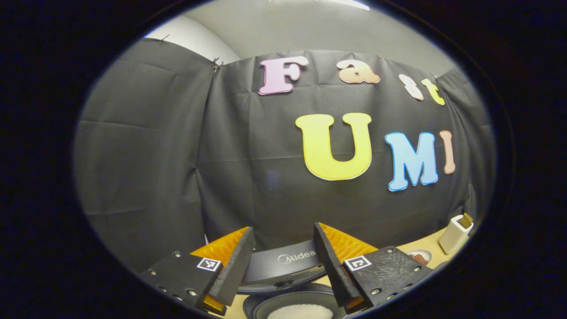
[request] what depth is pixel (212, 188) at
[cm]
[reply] It's roughly 68.5 cm from the lens.
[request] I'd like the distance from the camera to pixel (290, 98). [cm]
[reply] Depth: 68.9 cm.
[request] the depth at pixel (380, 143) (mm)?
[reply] Depth: 550 mm.
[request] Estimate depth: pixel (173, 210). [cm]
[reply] About 50.1 cm.
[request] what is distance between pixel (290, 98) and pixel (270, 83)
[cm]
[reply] Just about 19.4 cm.
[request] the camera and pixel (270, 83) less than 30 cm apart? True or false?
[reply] false
